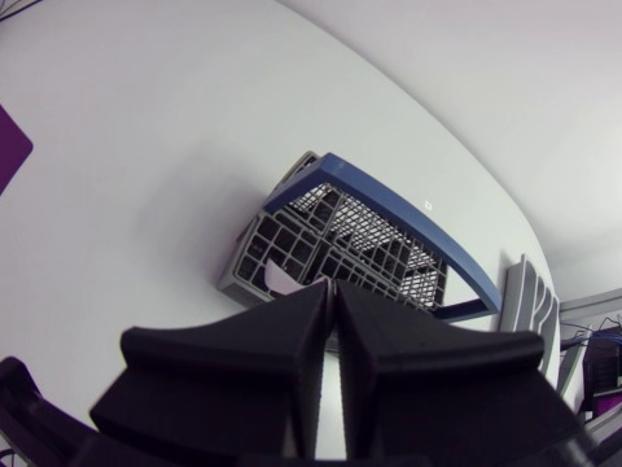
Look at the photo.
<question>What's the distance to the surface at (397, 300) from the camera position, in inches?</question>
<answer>Approximately 11 in.</answer>
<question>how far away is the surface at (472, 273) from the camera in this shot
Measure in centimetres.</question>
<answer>Approximately 20 cm.</answer>
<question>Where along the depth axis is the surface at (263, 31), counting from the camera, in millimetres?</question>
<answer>Approximately 465 mm.</answer>
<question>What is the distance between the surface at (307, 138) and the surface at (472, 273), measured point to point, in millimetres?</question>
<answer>Approximately 328 mm.</answer>
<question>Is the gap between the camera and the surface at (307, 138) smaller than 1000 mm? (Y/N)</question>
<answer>Y.</answer>
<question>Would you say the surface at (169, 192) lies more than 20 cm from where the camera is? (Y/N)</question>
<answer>Y.</answer>
